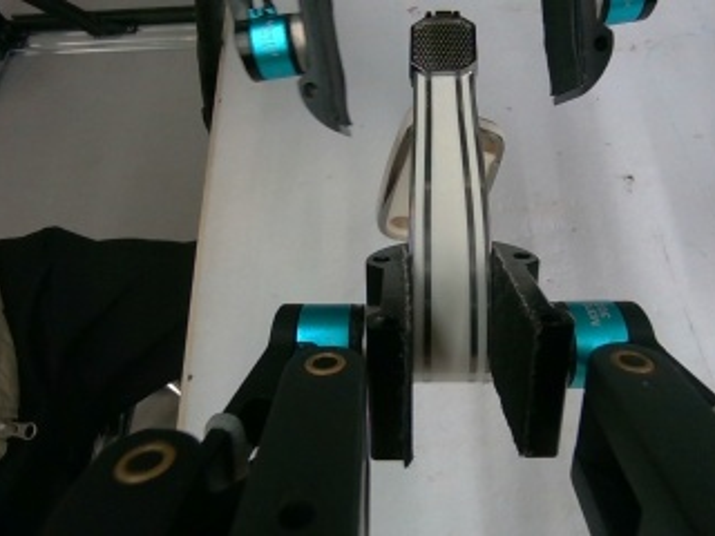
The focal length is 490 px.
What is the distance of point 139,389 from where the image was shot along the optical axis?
419 millimetres

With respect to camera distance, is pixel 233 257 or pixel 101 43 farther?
pixel 101 43

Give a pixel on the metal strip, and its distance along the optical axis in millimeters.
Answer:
(445, 224), 93 millimeters

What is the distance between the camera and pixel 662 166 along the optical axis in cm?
28.0

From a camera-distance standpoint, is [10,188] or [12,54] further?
[12,54]

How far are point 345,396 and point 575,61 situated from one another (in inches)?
4.34

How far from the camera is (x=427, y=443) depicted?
22.9 centimetres

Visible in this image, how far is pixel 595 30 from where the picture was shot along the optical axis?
117 mm

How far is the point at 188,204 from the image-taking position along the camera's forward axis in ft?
3.494

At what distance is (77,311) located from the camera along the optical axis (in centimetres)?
40.1

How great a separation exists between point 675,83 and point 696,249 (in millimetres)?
128

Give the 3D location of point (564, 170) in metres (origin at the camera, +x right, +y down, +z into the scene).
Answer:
(0.127, -0.060, 0.287)

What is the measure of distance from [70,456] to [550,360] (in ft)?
1.380

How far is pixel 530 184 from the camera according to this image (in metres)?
0.286

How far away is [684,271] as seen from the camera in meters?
0.248

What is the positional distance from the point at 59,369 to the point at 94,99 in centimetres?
107.6

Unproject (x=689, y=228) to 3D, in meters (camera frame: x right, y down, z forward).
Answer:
(0.188, -0.022, 0.259)

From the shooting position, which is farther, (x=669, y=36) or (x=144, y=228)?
(x=144, y=228)
